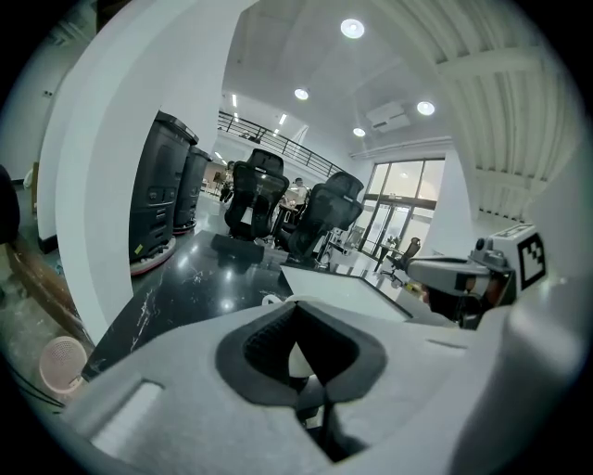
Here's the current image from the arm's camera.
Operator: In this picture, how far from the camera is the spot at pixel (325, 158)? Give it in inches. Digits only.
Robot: 223.9
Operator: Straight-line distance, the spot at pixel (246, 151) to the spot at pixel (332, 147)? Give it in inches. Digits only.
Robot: 145.0
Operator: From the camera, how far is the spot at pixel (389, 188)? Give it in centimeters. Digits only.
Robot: 485.1
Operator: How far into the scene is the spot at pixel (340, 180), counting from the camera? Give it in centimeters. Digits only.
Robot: 96.9
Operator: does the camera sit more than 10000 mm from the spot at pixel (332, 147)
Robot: No
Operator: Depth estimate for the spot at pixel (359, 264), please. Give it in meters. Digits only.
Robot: 3.693
